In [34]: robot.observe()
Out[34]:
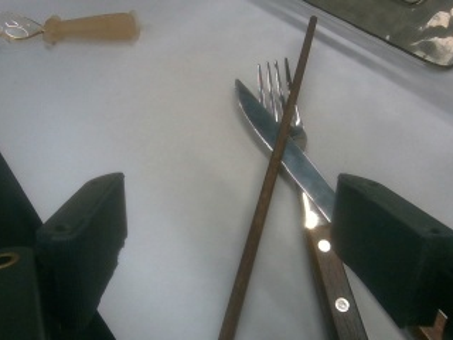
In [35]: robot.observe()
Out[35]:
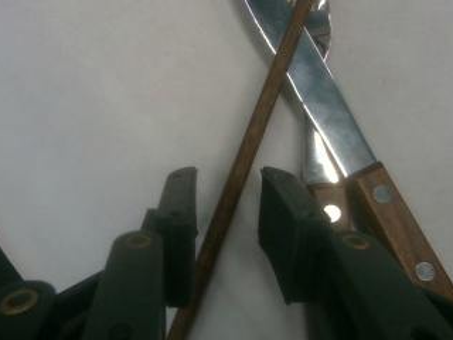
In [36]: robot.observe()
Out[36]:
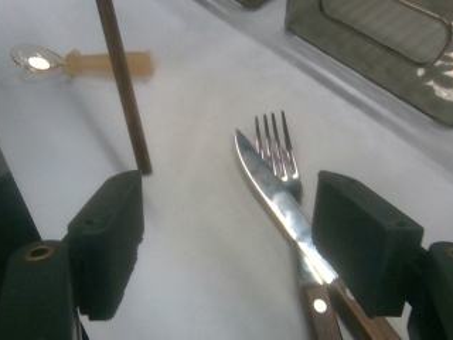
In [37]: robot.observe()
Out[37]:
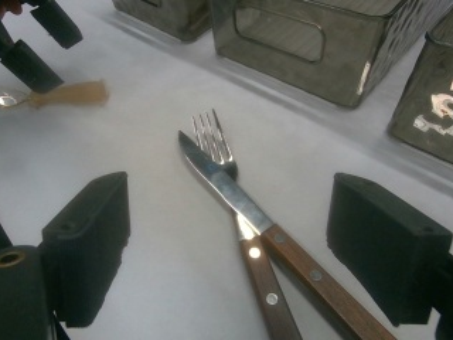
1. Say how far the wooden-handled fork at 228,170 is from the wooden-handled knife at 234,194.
about 23 millimeters
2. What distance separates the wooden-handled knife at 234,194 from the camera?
about 207 millimeters
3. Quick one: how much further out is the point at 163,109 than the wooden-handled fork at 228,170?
about 48 millimeters
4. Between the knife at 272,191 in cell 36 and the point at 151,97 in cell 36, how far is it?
about 122 millimeters
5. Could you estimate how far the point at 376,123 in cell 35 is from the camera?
about 118 millimeters
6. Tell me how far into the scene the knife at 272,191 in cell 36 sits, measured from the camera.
about 193 millimeters
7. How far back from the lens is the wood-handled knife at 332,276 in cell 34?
about 148 millimeters
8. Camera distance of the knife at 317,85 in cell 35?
about 112 millimeters
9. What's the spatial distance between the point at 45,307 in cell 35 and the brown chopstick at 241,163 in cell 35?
about 76 millimeters
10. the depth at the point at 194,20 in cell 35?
about 120 millimeters
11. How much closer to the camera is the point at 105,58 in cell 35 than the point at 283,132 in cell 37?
126 millimeters
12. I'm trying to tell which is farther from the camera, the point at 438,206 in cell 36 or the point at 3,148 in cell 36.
the point at 3,148 in cell 36
